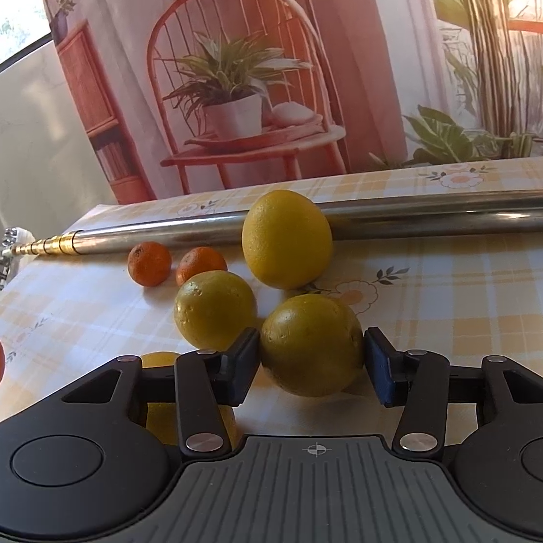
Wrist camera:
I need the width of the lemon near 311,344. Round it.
Somewhere near 4 cm.
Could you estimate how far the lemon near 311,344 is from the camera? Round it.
I'd say 12 cm.
